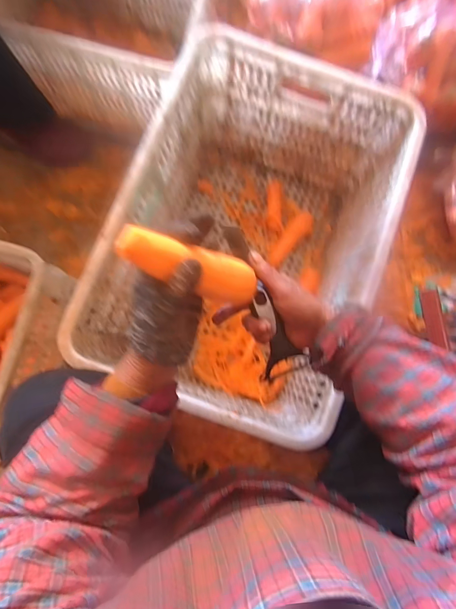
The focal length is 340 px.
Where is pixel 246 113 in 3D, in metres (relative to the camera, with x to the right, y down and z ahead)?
(0.040, -0.412, 0.733)

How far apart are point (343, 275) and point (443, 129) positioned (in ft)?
1.627

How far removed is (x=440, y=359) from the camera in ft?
1.178

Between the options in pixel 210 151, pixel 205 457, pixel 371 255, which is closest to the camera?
pixel 371 255

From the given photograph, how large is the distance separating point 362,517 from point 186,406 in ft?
0.827

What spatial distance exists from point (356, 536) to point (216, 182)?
79.0 cm

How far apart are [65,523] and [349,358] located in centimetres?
30.1

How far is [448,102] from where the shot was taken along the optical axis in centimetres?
77.5

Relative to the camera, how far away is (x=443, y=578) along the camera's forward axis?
0.208 metres

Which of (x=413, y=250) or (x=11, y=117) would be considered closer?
(x=11, y=117)

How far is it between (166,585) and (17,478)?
0.554 feet

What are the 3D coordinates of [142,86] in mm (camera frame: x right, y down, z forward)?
(-176, -447, 699)

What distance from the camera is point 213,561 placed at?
264 millimetres

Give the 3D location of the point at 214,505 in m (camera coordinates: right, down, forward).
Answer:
(-0.016, 0.238, 0.403)

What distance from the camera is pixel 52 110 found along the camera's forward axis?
2.529ft

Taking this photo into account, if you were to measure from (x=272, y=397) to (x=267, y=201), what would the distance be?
472mm

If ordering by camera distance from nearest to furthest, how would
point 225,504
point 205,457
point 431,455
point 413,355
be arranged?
point 431,455, point 413,355, point 225,504, point 205,457

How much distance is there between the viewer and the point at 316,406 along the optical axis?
54.4 cm

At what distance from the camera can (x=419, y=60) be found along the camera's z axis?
0.738m

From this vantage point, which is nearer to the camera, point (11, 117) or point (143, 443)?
point (143, 443)

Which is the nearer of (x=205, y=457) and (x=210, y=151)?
(x=205, y=457)

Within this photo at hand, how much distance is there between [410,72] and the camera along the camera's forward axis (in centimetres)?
74.6

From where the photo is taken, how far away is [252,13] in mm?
696
